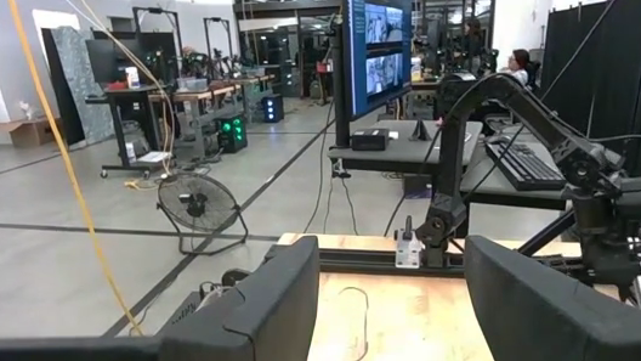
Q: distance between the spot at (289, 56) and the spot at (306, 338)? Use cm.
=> Around 629.6 centimeters
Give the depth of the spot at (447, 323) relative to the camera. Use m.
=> Around 0.679 meters
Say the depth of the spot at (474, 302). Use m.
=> Around 0.095 meters
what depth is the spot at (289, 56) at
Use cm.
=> Around 606.4 centimeters
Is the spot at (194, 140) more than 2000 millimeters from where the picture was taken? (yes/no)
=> Yes
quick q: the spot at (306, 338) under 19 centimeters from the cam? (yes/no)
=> Yes
